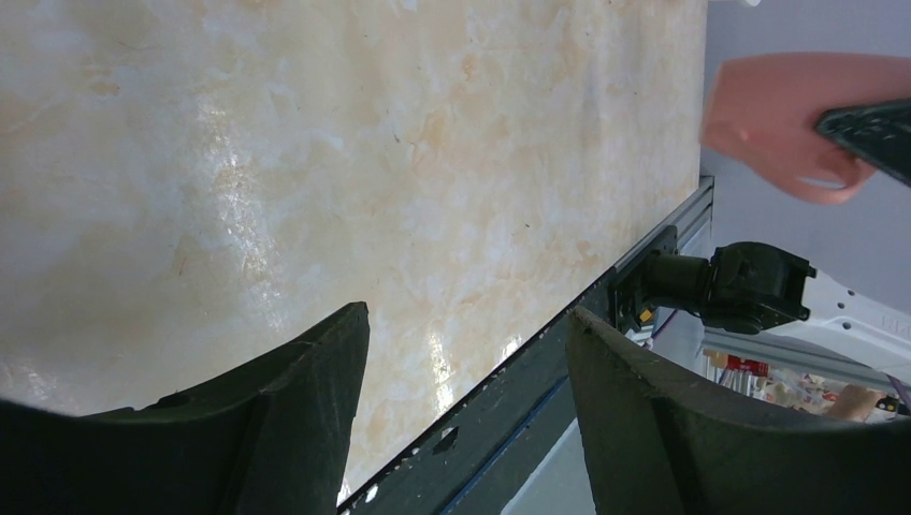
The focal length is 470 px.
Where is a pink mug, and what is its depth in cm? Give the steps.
Location: (776, 90)
Opposite edges: (801, 198), (809, 53)
Apparent size = sqrt((809 - 801)**2 + (198 - 53)**2) = 145 px
Physical size ~ 9.1 cm
Distance = focal length * physical size / apparent size = 470 * 9.1 / 145 = 29.5 cm
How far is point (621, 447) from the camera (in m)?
0.096
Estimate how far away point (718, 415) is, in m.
0.065
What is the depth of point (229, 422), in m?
0.064
